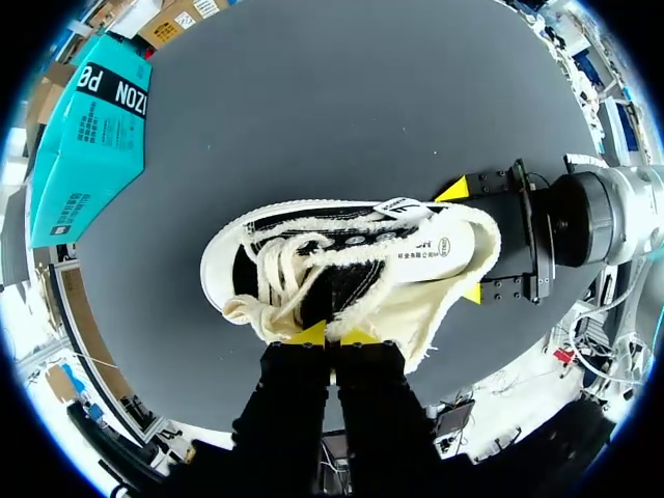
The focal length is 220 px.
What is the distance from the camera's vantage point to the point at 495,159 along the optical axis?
0.612 ft

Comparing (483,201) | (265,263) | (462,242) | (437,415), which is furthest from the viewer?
(437,415)

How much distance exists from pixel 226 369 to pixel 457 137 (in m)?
0.382

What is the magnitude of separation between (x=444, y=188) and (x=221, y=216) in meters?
0.226

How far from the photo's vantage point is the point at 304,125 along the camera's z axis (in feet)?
0.626

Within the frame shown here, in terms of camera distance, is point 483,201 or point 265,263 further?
point 483,201

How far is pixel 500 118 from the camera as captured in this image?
180 mm

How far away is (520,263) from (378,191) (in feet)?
0.664

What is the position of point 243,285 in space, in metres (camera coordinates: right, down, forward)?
(-0.072, 0.033, 0.161)

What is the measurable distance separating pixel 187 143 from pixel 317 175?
0.166m

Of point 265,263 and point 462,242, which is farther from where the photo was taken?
point 462,242

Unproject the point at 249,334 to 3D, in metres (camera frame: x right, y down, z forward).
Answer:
(-0.092, 0.099, 0.213)

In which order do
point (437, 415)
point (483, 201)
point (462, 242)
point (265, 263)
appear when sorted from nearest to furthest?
1. point (265, 263)
2. point (462, 242)
3. point (483, 201)
4. point (437, 415)

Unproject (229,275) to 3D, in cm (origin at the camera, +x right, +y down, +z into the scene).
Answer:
(-8.3, 2.5, 16.0)

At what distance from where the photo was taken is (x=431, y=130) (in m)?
0.187

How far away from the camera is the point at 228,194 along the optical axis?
20.0 cm

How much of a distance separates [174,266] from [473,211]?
1.019ft

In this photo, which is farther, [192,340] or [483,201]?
[192,340]

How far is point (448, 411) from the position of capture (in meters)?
0.664

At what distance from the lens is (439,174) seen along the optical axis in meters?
0.191

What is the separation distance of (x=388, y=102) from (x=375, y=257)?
16.9 cm

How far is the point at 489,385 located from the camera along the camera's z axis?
3.443 ft

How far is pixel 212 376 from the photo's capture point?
223 mm
